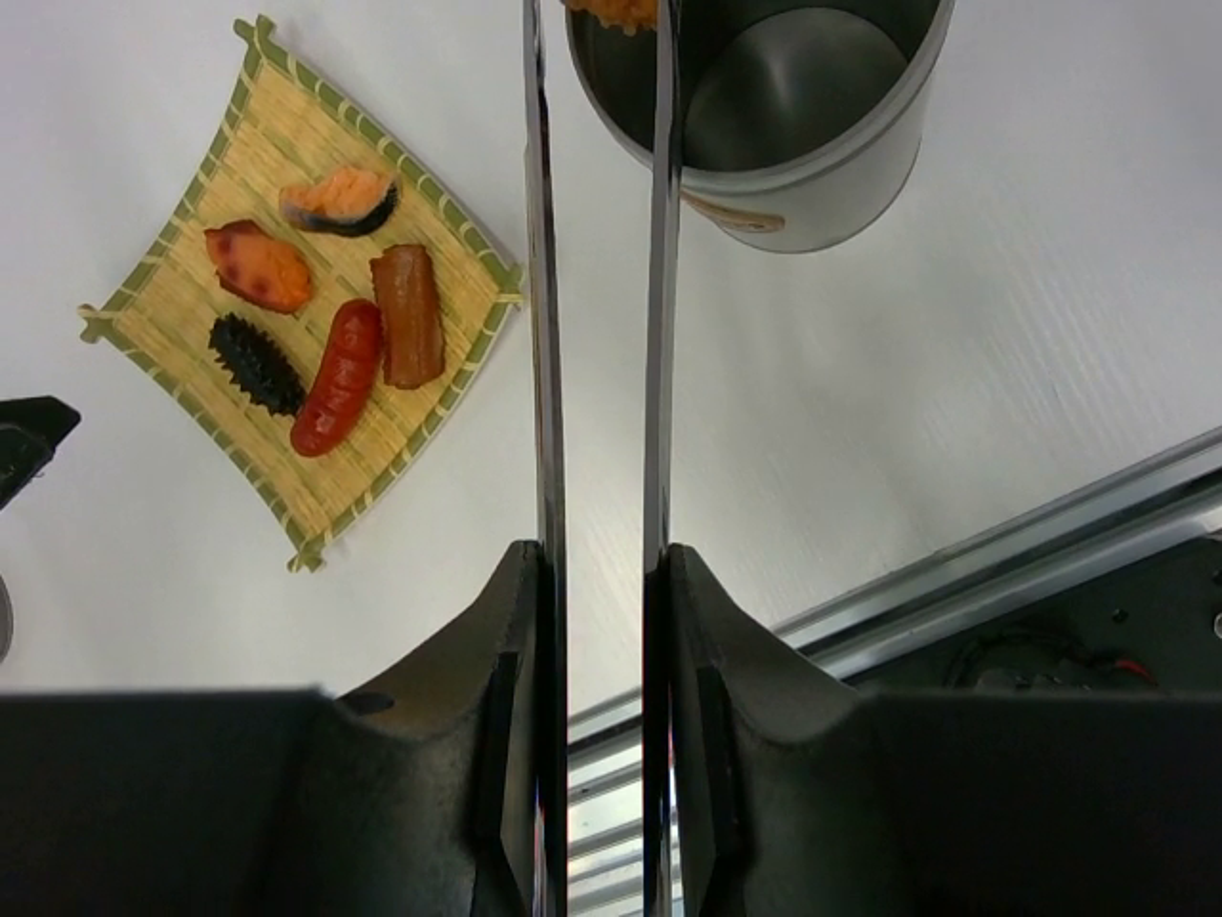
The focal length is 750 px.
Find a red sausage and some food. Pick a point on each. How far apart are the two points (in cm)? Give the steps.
Red sausage: pixel (329, 415), depth: about 40.5 cm
Food: pixel (405, 287), depth: about 38.4 cm
Gap across the image: about 8.0 cm
Depth gap = 40.5 - 38.4 = 2.1 cm
Straight-line distance = sqrt(gap across the image^2 + depth gap^2) = sqrt(8.0^2 + 2.1^2) = 8.3 cm
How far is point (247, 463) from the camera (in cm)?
45.2
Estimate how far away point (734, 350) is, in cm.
36.0
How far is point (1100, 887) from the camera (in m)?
0.029
